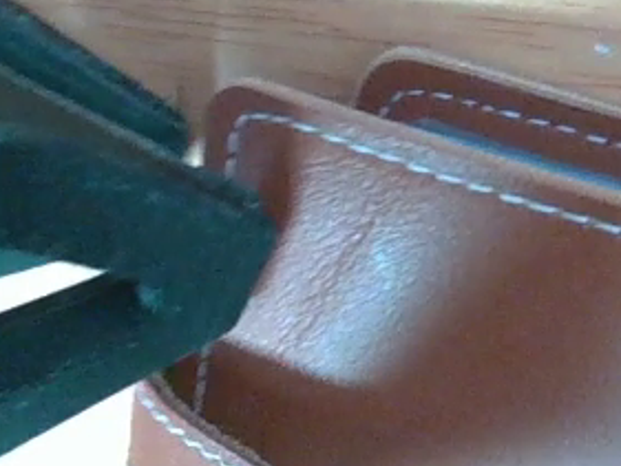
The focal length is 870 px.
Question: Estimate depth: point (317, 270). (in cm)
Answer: Depth: 8.9 cm.

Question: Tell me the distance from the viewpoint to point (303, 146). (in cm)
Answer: I'd say 8.5 cm.

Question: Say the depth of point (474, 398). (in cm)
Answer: That's 9.2 cm.

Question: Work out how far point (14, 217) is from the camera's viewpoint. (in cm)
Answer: It's about 5.9 cm away.

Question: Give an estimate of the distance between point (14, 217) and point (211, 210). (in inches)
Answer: About 0.8 in, straight-line.

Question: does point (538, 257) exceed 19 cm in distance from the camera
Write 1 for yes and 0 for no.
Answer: 0

